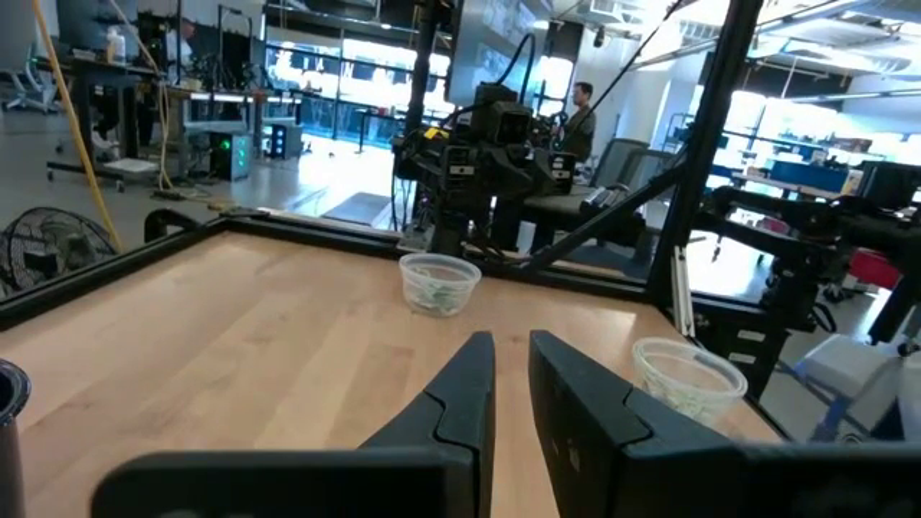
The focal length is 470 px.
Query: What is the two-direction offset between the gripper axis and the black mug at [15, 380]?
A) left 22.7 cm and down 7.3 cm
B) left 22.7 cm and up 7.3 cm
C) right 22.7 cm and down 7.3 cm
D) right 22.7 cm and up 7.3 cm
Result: A
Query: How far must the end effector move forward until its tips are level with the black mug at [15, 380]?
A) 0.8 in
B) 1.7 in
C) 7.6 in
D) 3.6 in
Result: D
